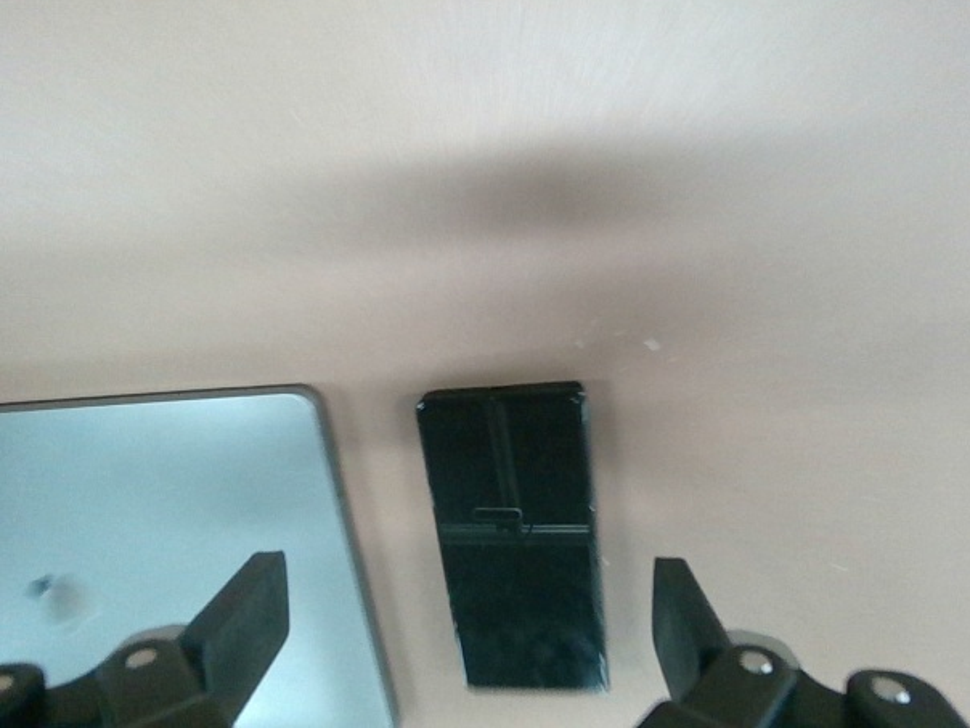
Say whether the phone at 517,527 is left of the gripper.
Nope

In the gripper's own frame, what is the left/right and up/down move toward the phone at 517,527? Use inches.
0.5 inches to the right, 1.4 inches down

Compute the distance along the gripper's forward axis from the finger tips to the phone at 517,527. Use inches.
4.4 inches

